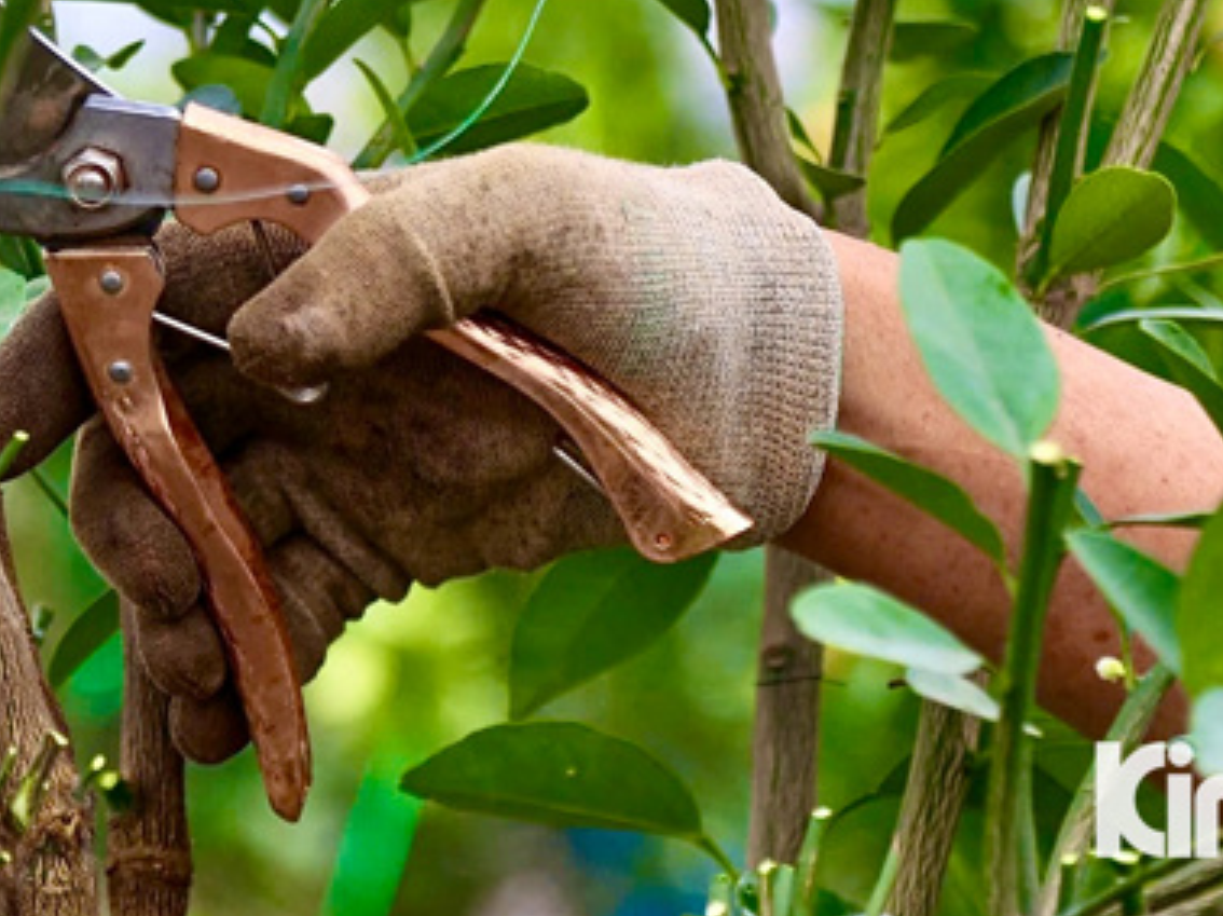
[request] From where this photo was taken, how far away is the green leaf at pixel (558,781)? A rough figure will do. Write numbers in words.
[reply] ninety-six centimetres
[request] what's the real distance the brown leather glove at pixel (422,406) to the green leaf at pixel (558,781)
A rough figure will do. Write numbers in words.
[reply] ten centimetres
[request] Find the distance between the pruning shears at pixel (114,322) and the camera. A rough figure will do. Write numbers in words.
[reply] ninety-four centimetres
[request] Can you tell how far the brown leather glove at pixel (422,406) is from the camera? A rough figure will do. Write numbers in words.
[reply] one hundred two centimetres
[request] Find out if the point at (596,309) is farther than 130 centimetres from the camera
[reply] no
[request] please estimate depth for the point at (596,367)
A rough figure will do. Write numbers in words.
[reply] ninety-nine centimetres
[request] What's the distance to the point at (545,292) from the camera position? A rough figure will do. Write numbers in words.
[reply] ninety-seven centimetres
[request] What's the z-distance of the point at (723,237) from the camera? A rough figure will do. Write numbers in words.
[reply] ninety-nine centimetres
